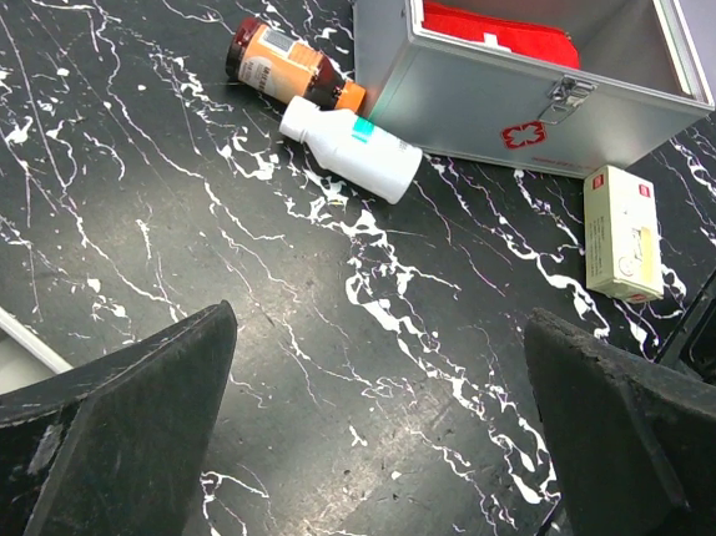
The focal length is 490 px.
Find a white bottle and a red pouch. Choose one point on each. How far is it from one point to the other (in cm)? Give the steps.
White bottle: at (348, 147), depth ≈ 33.5 cm
Red pouch: at (545, 43), depth ≈ 43.9 cm
Difference in the image plane ≈ 20.8 cm
Depth difference = 43.9 - 33.5 = 10.4 cm
Straight-line distance = √(difference in the image plane² + depth difference²) = √(20.8² + 10.4²) = 23.3 cm
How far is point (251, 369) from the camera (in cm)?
30.1
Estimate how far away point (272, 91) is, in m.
0.36
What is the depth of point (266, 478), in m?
0.28
